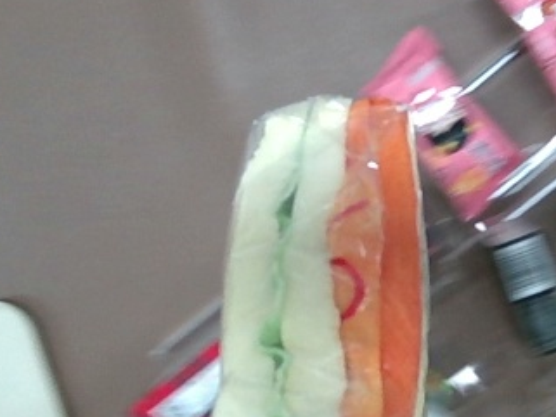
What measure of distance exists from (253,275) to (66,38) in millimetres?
467

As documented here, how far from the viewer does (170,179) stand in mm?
549

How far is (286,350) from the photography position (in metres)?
0.130

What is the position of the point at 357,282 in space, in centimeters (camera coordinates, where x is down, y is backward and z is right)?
(1.5, -13.5, 1.6)

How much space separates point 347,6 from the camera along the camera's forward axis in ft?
1.678

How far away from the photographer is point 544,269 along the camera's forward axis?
1.186ft

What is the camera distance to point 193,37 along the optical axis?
0.536 meters

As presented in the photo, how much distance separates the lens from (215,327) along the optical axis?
0.546m

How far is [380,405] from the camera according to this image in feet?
0.407

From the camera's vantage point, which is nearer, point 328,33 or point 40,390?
point 328,33

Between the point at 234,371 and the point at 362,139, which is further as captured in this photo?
the point at 362,139

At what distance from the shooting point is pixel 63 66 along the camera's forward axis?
1.831 ft

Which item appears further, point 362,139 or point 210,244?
point 210,244

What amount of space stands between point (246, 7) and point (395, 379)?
0.442 metres

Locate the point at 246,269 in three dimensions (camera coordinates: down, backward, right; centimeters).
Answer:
(1.3, -14.2, -0.6)

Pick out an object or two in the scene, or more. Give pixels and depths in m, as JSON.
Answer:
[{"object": "sandwich", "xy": [321, 357], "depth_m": 0.127}]

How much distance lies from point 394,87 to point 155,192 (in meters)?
0.216

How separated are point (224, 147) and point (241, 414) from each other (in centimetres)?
42.2
